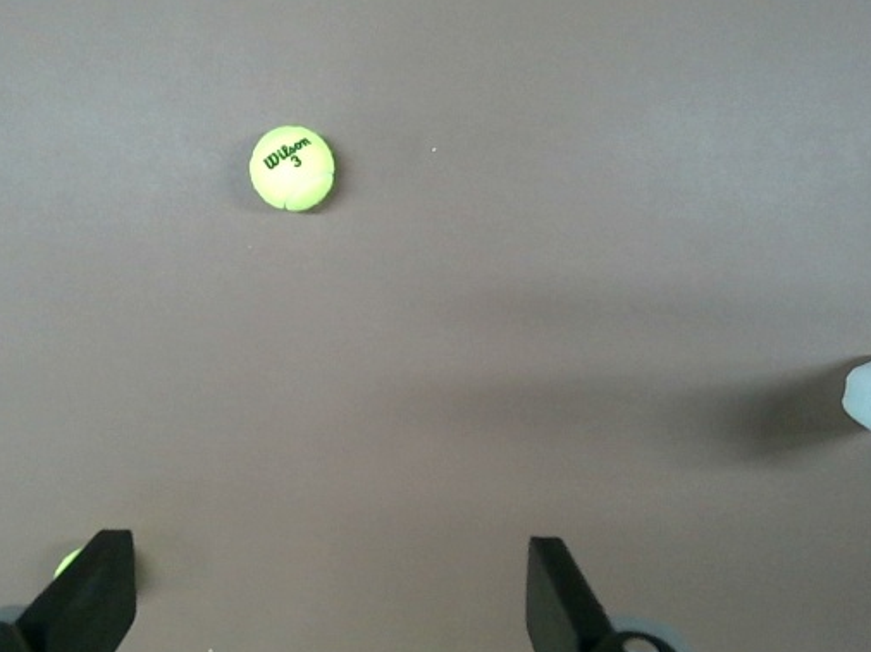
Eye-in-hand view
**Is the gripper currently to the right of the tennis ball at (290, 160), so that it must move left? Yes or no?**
yes

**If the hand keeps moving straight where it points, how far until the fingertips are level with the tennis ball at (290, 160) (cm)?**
37.4

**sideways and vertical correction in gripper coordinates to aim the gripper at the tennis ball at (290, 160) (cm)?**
5.6 to the left and 15.7 up

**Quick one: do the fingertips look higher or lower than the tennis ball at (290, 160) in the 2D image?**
lower

